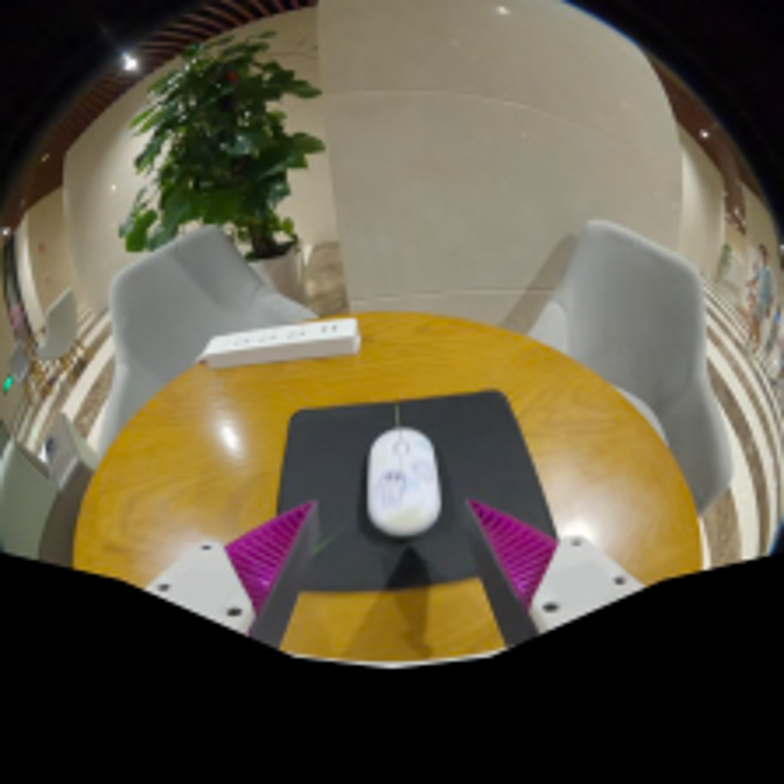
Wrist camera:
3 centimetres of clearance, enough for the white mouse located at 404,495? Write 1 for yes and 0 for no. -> 0
